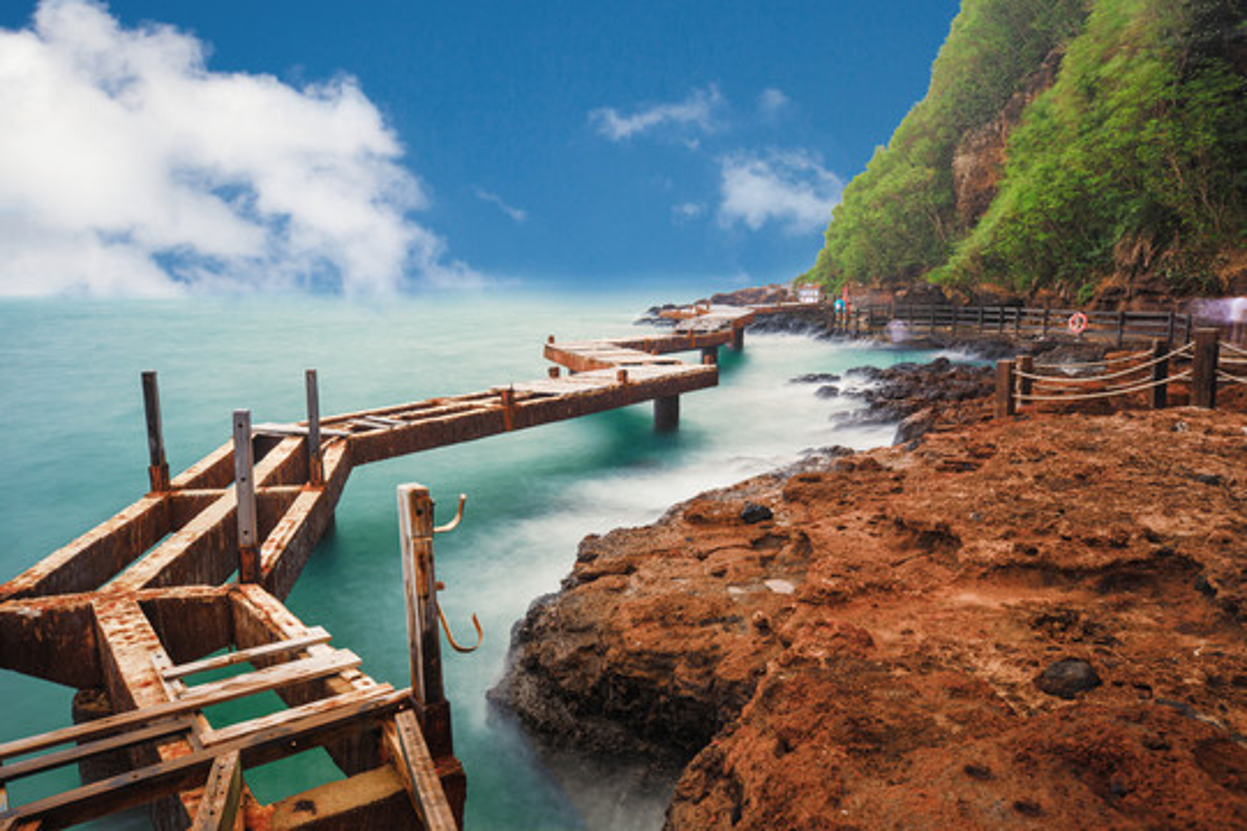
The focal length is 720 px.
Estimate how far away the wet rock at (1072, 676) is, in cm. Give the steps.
Edges: (1040, 689), (1092, 666)
Actual size ≈ 32.8 cm
Size in pixels = √((1092 − 1040)² + (689 − 666)²) = 57 px
Depth = focal length × actual size / size in pixels = 720 × 32.8 / 57 = 414.3 cm
